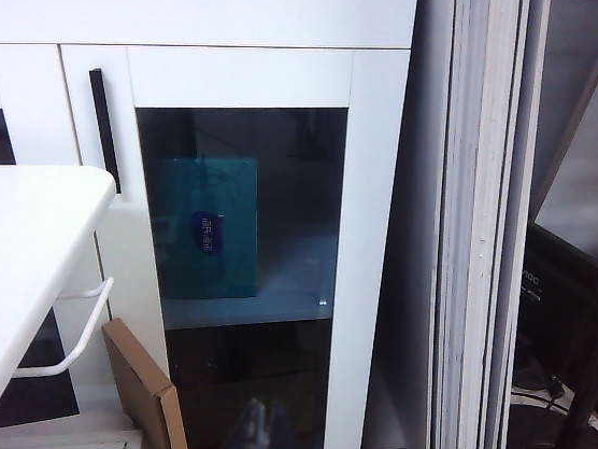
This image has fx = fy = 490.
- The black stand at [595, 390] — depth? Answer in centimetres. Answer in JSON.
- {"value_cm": 90.2}
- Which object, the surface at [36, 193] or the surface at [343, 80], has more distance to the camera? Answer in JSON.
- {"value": "surface at [343, 80]"}
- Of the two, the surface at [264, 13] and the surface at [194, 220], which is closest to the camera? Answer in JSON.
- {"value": "surface at [264, 13]"}
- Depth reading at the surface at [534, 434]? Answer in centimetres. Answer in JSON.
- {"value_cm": 110.3}
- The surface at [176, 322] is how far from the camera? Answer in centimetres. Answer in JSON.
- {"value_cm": 76.1}
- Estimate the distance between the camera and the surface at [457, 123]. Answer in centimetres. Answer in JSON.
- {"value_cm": 52.6}
